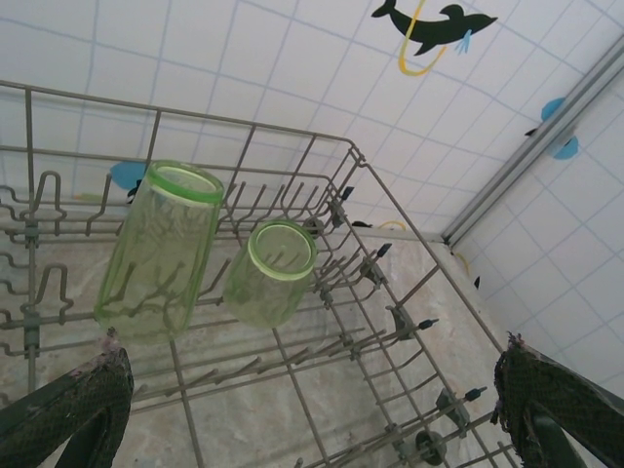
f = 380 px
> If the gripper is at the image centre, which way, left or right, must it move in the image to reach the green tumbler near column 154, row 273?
Left.
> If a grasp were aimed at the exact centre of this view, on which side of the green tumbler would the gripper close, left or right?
Right.
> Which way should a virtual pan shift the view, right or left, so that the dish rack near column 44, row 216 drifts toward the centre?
Left.
